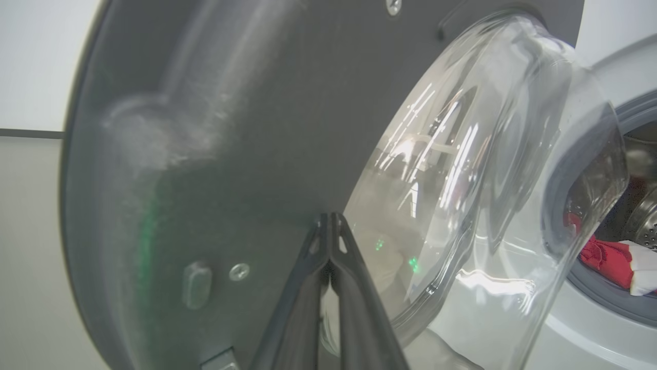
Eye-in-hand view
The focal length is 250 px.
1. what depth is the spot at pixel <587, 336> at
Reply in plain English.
Approximately 15.1 inches.
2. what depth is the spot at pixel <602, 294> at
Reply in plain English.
Approximately 14.6 inches.
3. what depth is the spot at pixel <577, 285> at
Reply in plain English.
Approximately 15.2 inches.
